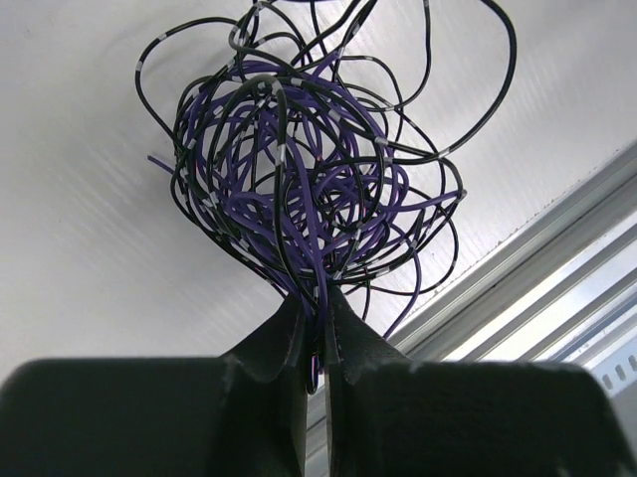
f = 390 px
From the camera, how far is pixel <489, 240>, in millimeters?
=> 214 millimeters
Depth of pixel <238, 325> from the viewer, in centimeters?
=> 21 centimeters
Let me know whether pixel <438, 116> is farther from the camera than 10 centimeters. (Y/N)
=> Y
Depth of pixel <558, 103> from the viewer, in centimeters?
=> 19 centimeters
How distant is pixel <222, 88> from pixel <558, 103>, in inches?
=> 7 inches
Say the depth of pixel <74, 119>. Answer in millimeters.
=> 161 millimeters
